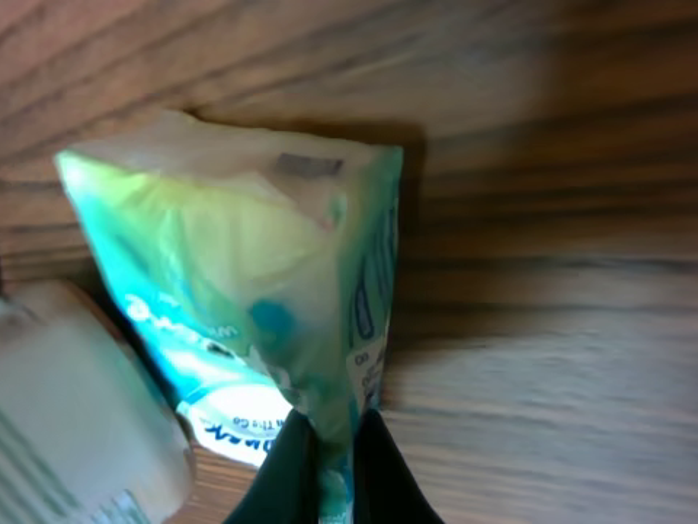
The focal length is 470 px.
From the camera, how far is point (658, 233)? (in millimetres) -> roughly 74 mm
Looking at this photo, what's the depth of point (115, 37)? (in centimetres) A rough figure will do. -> roughly 9 cm
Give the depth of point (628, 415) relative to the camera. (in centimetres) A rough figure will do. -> roughly 9 cm
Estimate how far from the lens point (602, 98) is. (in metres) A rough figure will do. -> roughly 0.07 m
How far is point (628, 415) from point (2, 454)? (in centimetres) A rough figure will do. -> roughly 12 cm
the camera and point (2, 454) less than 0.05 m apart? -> no
